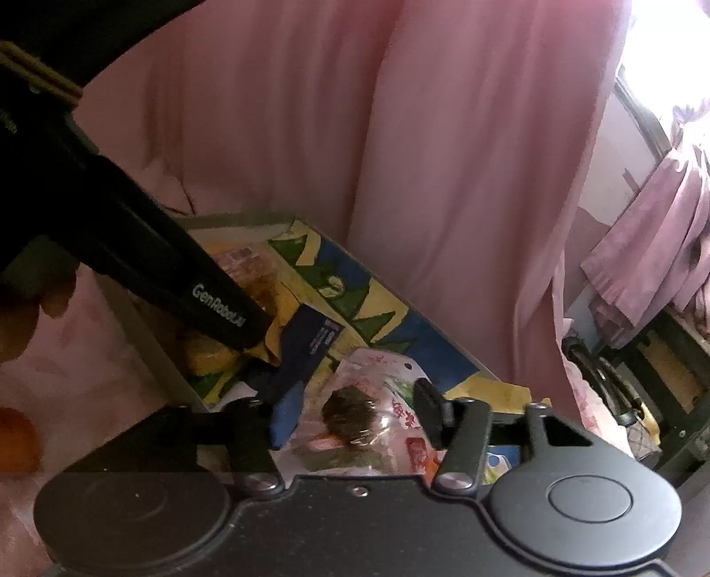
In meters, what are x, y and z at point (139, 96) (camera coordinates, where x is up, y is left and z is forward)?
(0.279, 0.293, 0.302)

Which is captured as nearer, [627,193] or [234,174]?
[234,174]

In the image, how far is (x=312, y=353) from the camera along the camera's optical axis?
9.89 inches

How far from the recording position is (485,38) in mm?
251

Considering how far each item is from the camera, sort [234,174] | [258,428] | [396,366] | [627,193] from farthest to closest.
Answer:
1. [627,193]
2. [234,174]
3. [396,366]
4. [258,428]

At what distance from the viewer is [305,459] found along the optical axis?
0.557ft

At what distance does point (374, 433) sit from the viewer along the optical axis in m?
0.193

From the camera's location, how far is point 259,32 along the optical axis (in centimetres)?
26.6

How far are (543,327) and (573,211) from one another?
14.0 cm

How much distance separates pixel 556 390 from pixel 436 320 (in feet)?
0.563

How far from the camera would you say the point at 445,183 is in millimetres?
347

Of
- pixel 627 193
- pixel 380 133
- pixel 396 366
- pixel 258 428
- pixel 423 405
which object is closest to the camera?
pixel 258 428

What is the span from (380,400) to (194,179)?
330 mm

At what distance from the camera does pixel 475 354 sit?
391 mm

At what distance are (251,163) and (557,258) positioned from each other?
37.7 centimetres

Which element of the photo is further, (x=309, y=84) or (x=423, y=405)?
(x=309, y=84)

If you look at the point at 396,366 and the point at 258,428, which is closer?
the point at 258,428

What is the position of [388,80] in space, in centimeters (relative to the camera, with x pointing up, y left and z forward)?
(23.0, -3.0, 28.1)

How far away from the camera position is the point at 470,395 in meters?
0.325

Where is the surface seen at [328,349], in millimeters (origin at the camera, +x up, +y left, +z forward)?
(-35, 25, 269)

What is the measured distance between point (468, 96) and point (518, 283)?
0.219 metres

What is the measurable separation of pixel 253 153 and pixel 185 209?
0.106m

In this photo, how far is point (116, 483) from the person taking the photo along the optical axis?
0.045m
